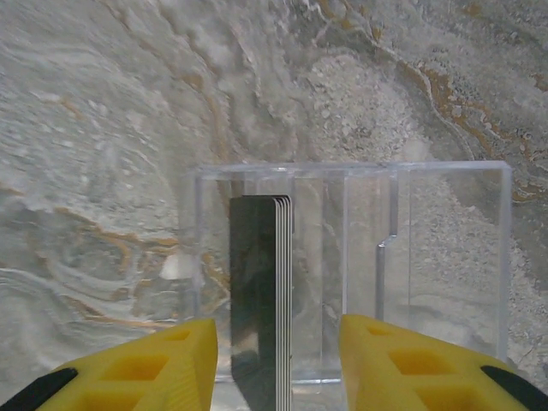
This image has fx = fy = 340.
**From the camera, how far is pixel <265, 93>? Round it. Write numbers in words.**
Sixteen centimetres

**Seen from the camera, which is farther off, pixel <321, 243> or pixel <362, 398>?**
Pixel <321, 243>

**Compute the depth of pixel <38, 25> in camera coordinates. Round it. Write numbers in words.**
Sixteen centimetres

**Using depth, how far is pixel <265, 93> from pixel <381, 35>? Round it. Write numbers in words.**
Six centimetres

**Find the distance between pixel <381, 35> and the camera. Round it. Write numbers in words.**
Sixteen centimetres

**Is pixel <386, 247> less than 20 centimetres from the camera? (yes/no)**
Yes

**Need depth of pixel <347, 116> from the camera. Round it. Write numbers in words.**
Sixteen centimetres

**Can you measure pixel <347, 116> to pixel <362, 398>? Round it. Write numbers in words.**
Thirteen centimetres

